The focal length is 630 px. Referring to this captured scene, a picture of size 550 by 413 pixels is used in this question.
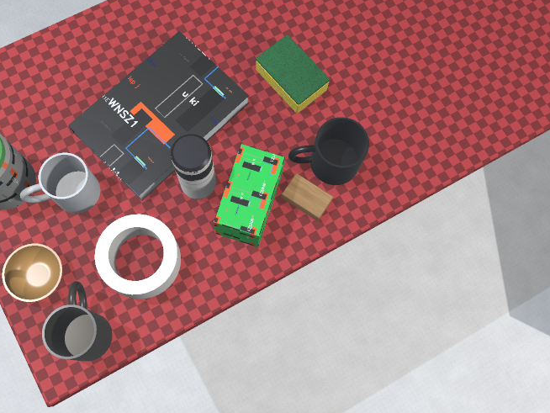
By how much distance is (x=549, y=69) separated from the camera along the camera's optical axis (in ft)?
3.358

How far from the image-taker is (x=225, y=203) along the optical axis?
864mm

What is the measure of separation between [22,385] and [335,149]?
1.076m

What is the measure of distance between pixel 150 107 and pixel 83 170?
0.451ft

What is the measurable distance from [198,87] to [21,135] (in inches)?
10.98

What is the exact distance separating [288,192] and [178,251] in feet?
0.601

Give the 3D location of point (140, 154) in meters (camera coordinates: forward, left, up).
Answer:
(0.927, 0.198, 0.077)

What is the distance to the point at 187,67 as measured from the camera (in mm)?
968

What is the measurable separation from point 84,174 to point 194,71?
9.00 inches

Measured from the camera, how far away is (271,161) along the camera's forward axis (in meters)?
0.883

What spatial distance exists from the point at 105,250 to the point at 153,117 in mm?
216

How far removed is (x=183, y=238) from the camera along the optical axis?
923 millimetres

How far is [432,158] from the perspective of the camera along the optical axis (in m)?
0.973

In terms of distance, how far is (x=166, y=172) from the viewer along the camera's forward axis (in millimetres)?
932

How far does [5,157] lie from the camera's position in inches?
32.50

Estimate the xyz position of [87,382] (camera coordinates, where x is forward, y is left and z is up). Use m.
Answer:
(0.863, 0.260, -0.243)

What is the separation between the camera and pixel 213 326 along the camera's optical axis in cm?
161.4

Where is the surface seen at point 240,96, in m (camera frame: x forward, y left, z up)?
(0.959, 0.053, 0.168)
